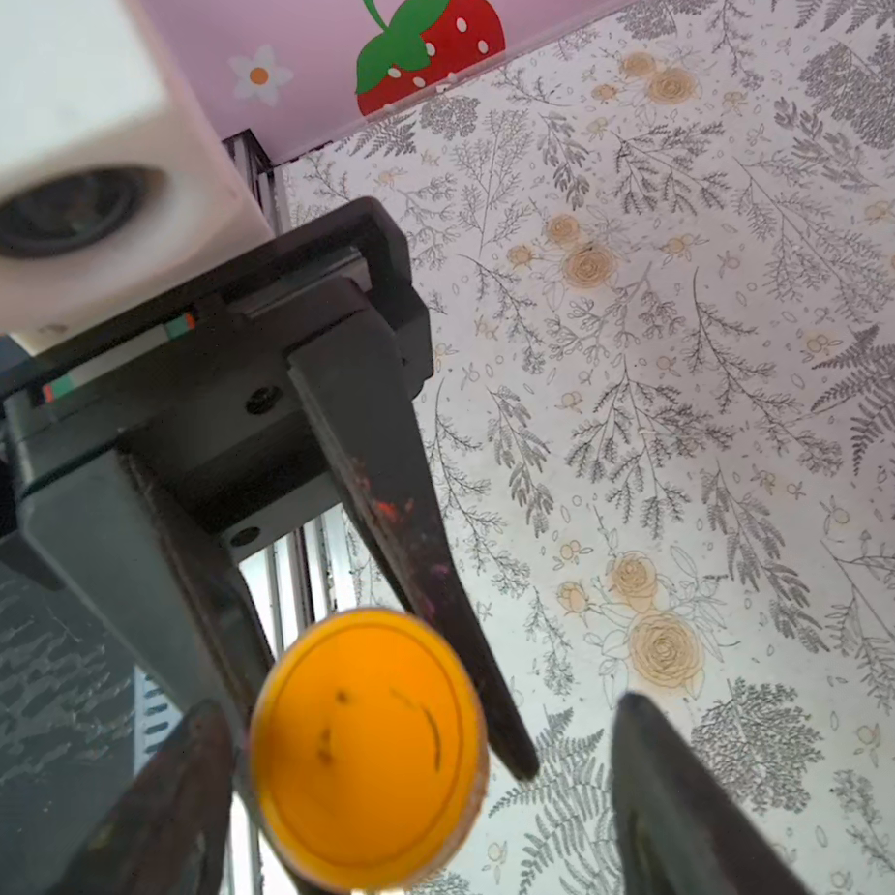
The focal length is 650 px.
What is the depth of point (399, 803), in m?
0.081
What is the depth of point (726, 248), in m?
0.479
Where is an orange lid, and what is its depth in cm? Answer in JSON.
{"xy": [366, 740], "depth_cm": 8.4}
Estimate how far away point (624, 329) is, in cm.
47.5
